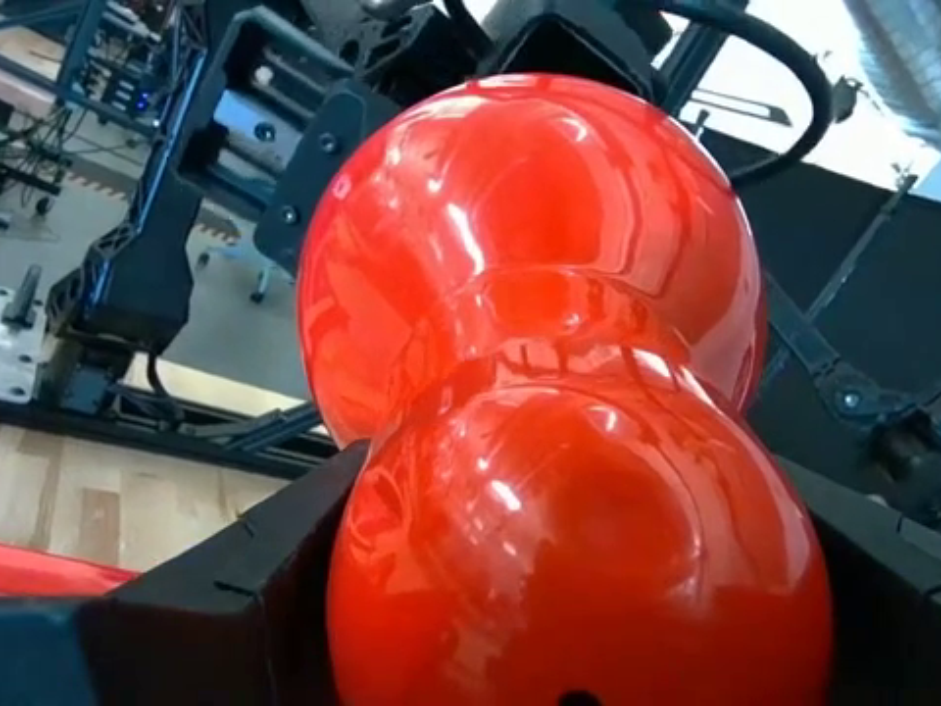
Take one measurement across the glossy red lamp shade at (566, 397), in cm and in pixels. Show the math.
Actual size ≈ 7.6 cm
Endpoints: (327, 420), (756, 380)
Size in the image = sqrt((756 - 327)^2 + (420 - 380)^2) = 431 px
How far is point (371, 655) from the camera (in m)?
0.063
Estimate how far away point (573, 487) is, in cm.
6.1
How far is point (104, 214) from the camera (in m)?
2.981
